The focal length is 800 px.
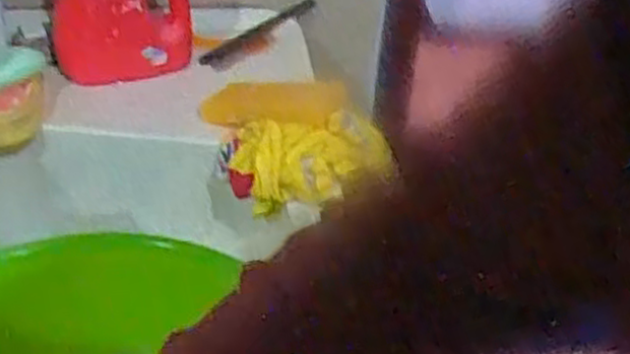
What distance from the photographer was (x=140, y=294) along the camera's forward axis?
0.709 m

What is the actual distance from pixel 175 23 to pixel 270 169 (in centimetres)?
24.1

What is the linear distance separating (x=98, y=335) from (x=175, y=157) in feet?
0.622

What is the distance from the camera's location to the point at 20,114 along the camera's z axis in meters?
0.788

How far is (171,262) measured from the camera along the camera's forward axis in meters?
0.694

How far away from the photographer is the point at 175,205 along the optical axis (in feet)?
2.766

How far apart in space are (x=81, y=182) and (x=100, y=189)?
0.020 m

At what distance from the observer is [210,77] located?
36.13 inches

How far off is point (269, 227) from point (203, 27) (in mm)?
246

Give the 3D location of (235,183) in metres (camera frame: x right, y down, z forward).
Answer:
(-0.076, 0.006, 0.755)

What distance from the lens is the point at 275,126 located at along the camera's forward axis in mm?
739

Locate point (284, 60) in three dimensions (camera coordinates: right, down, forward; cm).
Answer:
(-4.0, -14.9, 101.2)

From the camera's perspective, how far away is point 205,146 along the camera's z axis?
814 mm

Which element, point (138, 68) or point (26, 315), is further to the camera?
point (138, 68)

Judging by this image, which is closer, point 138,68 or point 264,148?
point 264,148

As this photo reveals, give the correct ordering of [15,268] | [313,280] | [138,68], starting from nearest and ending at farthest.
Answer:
[313,280]
[15,268]
[138,68]

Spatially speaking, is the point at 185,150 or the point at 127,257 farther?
the point at 185,150

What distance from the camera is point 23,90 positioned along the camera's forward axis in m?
0.806

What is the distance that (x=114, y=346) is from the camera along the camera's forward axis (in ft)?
2.416

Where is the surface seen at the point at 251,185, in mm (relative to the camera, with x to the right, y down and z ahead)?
(-60, 8, 751)

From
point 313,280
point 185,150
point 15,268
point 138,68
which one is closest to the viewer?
point 313,280

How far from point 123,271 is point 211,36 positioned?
341mm
